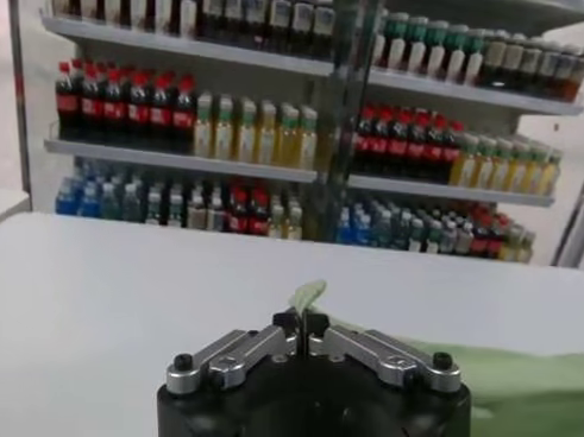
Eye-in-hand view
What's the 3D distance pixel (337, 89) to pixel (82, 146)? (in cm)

Estimated: 83.9 cm.

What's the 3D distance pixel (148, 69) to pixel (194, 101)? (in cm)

Estimated: 32.7 cm.

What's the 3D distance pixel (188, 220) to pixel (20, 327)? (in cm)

Estimated: 108.1 cm.

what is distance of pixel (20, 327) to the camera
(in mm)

About 310 mm.

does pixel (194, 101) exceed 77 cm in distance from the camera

Yes

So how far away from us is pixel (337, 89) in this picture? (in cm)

The depth is 129.2 cm.

